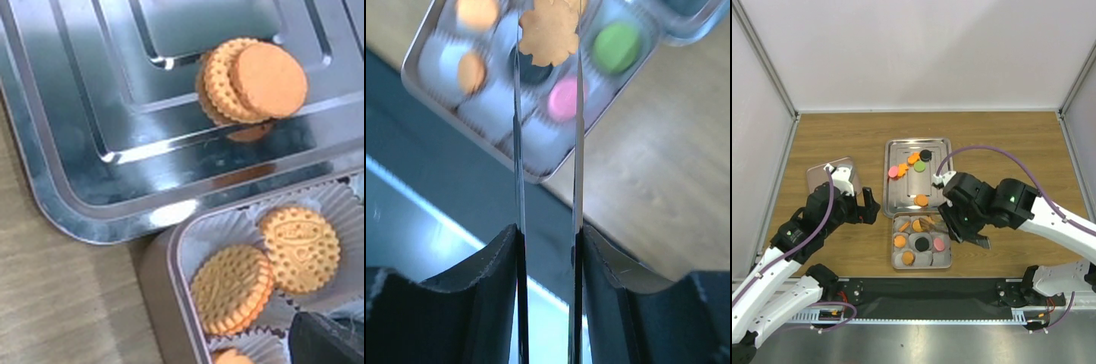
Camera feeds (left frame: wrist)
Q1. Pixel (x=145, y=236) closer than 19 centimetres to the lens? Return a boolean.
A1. false

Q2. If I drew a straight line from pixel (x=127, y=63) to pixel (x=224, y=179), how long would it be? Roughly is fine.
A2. 8 centimetres

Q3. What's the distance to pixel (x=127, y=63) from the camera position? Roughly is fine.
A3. 37 centimetres

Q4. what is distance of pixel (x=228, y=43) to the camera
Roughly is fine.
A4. 38 centimetres

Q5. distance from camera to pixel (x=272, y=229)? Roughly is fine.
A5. 36 centimetres

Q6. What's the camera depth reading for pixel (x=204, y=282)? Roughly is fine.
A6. 34 centimetres

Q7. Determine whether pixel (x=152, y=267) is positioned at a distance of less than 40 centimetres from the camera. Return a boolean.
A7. true

